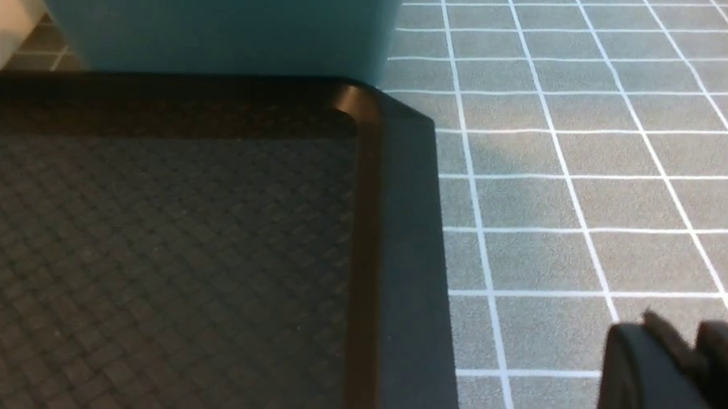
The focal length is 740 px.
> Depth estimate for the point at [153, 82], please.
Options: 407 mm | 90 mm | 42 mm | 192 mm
407 mm
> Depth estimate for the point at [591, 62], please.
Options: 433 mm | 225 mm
433 mm
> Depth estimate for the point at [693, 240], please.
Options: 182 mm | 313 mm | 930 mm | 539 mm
313 mm
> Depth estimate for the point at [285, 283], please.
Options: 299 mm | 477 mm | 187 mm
299 mm
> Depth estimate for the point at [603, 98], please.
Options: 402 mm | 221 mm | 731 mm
402 mm
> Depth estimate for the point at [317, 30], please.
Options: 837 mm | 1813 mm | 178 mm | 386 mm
386 mm
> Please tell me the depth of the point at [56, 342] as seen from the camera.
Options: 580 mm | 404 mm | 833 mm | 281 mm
281 mm
